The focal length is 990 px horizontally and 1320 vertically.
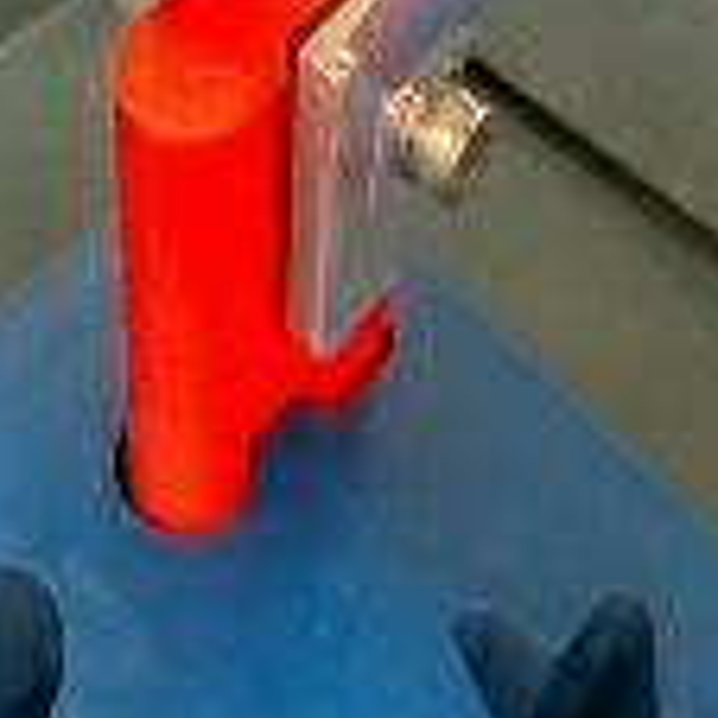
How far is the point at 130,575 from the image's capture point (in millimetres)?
155

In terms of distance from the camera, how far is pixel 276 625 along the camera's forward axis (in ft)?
0.505

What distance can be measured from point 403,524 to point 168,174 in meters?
0.067

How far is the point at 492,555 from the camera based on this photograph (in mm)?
167

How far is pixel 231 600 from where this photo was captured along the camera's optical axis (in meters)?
0.155

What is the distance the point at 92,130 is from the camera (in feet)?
0.921

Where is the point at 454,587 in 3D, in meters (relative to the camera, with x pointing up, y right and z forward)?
(-0.028, 0.015, 0.162)

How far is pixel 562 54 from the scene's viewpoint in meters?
0.300

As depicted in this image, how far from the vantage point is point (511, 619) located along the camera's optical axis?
16.2 centimetres

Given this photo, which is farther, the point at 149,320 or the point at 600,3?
the point at 600,3

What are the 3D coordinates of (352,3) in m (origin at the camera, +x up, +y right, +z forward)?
(0.034, -0.001, 0.130)

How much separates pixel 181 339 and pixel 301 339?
0.019m

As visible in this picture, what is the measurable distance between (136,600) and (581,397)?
0.136 metres

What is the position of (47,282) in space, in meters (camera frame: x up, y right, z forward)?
(0.011, -0.059, 0.182)

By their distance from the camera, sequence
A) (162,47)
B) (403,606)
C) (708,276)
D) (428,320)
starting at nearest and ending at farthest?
1. (162,47)
2. (403,606)
3. (428,320)
4. (708,276)

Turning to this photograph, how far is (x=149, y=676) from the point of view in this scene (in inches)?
5.75

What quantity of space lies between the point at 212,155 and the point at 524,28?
202mm

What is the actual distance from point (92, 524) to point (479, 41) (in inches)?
7.65

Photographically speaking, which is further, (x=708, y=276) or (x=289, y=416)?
(x=708, y=276)

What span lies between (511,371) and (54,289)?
86 millimetres

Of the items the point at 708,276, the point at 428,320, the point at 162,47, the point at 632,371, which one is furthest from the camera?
the point at 708,276

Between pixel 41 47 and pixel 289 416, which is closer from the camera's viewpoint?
pixel 289 416

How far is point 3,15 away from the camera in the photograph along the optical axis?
0.295 meters
